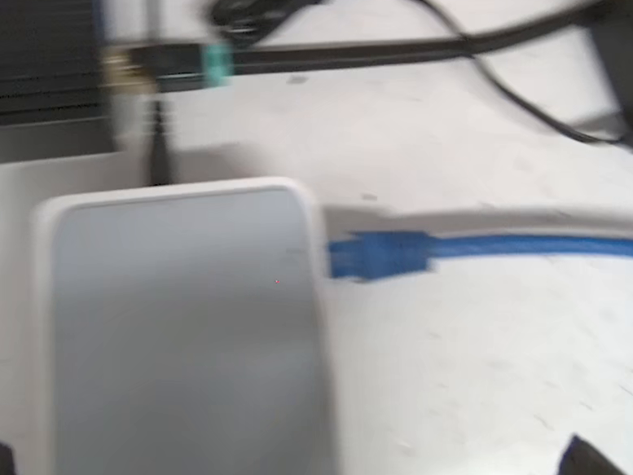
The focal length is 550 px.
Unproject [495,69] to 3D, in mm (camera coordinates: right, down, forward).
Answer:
(63, -56, 193)

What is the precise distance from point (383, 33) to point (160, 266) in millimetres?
108

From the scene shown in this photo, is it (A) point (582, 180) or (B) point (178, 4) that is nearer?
(B) point (178, 4)

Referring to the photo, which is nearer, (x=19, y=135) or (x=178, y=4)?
(x=19, y=135)

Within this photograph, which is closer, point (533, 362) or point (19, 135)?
point (19, 135)

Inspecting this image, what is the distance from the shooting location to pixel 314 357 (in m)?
0.145

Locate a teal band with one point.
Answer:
(215, 68)

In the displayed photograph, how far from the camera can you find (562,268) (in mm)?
187

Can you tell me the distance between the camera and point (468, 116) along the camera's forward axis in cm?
18.8

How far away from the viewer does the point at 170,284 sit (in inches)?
5.45

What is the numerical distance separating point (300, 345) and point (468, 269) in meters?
0.066

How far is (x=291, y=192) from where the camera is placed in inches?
5.72

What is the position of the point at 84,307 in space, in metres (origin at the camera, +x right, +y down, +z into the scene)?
(-0.057, 0.015, 0.134)

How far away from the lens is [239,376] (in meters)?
0.141

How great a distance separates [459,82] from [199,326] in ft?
0.384

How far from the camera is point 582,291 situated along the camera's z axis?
18.7 centimetres

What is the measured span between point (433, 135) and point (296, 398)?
92 millimetres

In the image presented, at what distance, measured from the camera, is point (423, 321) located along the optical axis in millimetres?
176
